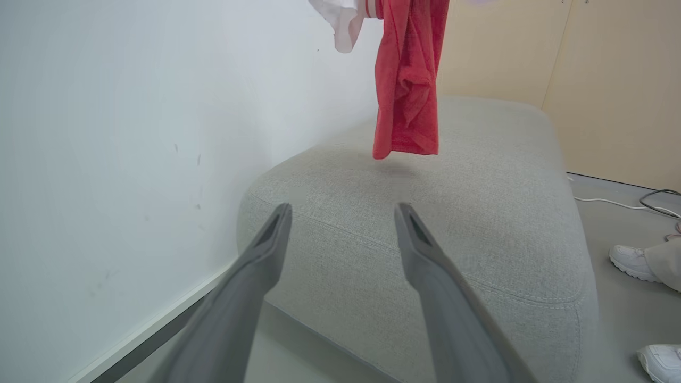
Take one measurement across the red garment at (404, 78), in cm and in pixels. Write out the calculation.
True size ≈ 7.7 cm
Endpoints: (376, 78), (435, 79)
Size in the image = sqrt((435 - 376)^2 + (79 - 78)^2) = 59 px
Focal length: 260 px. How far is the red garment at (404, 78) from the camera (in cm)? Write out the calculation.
Distance from the camera = focal length * true size / size in the image = 260 * 7.7 / 59 = 33.9 cm
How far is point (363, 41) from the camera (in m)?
0.873
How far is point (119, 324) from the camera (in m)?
0.453
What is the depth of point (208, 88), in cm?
48.6
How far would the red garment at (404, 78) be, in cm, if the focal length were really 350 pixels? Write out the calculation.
Distance from the camera = focal length * true size / size in the image = 350 * 7.7 / 59 = 45.7 cm
